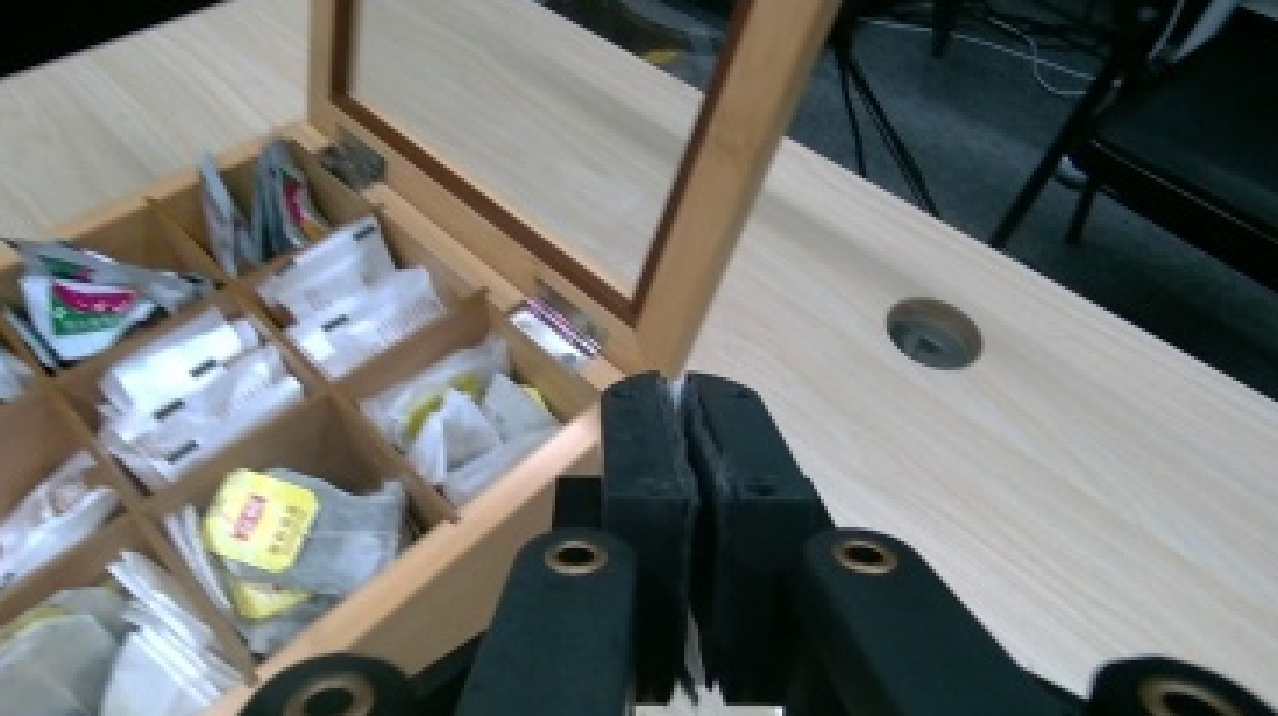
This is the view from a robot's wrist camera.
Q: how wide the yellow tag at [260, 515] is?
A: roughly 3.2 cm
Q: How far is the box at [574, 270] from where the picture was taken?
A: roughly 28.2 cm
